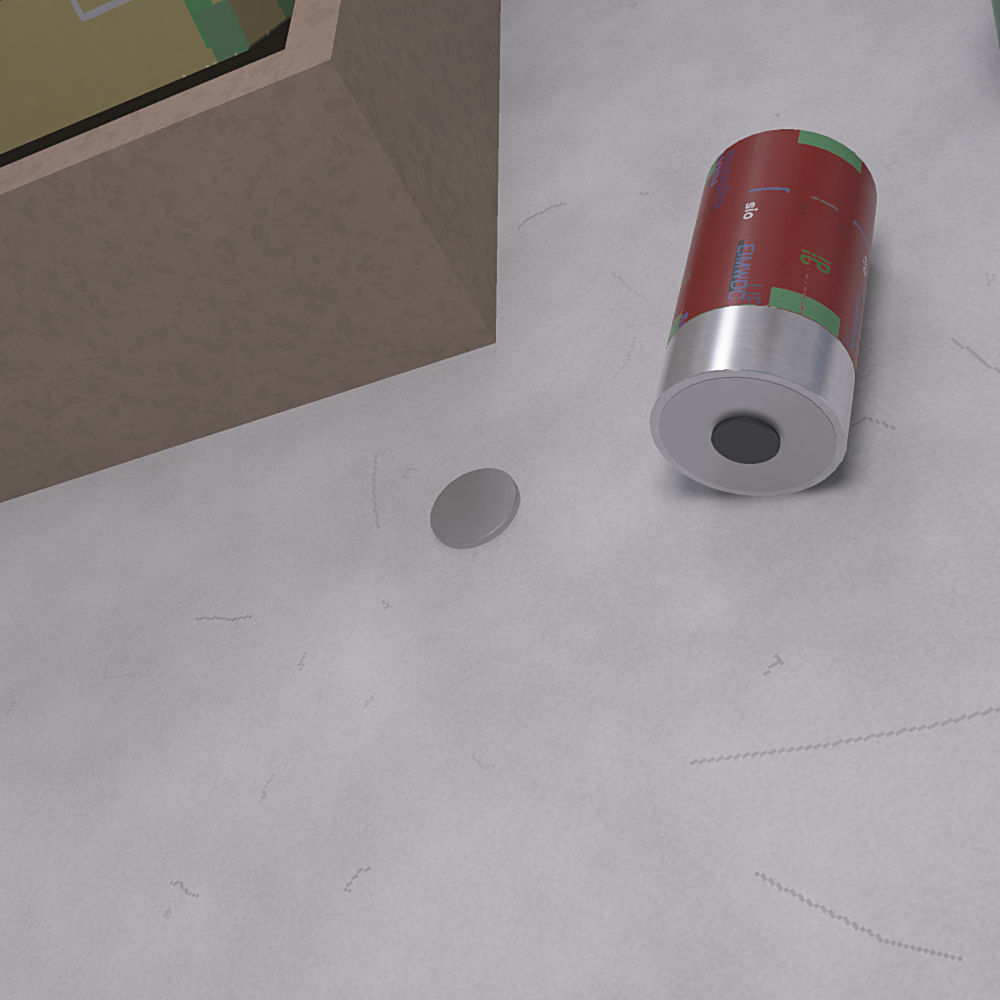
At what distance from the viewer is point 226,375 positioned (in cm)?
30.6

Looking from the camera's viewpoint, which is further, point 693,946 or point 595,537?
point 595,537

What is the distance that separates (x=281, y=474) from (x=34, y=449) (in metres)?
0.068

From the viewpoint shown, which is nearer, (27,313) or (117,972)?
(117,972)

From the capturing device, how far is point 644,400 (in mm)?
267

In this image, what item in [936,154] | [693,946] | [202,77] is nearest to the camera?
[693,946]

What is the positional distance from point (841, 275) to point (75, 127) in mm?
318

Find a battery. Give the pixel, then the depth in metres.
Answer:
(769,317), 0.221 metres

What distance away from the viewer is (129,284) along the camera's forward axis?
11.27 inches

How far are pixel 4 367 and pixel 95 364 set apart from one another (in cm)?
2.1

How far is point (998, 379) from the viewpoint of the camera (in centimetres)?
23.4

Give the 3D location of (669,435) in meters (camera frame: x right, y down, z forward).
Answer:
(0.029, -0.011, 0.232)

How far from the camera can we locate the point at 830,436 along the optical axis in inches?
8.73

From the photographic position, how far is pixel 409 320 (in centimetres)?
29.3

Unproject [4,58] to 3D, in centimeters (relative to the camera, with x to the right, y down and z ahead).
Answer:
(-13.9, -12.4, 37.8)

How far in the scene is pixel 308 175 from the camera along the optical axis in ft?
0.871

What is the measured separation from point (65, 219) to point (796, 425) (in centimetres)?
15.3

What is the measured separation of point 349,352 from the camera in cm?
30.0
